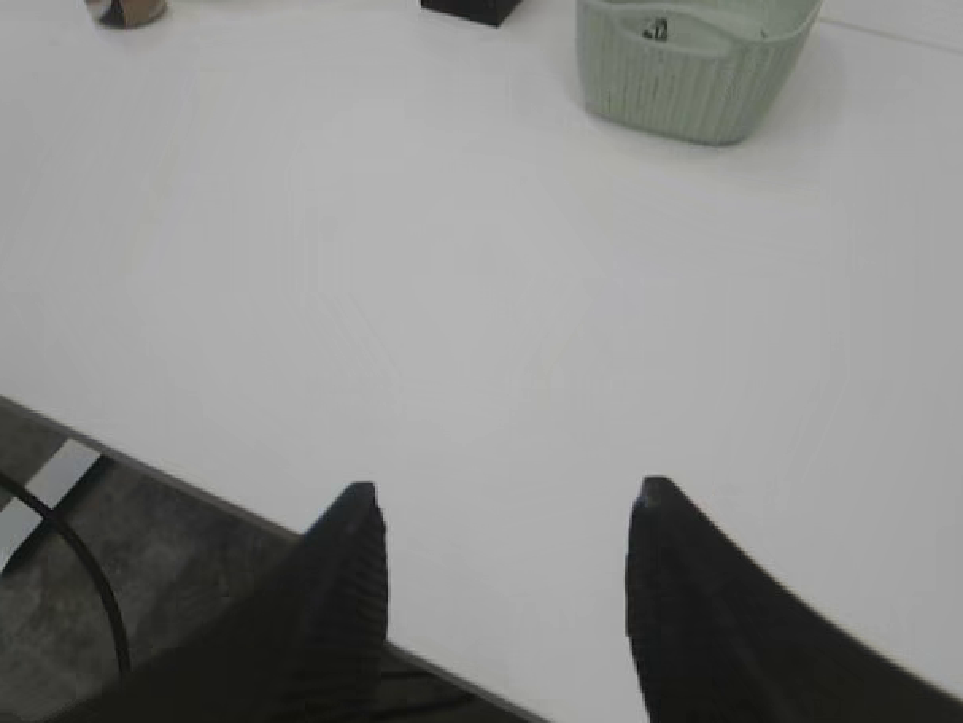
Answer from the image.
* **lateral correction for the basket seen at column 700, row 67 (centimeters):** right by 12.9
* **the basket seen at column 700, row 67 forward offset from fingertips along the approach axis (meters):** 0.407
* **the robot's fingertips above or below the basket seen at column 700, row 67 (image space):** below
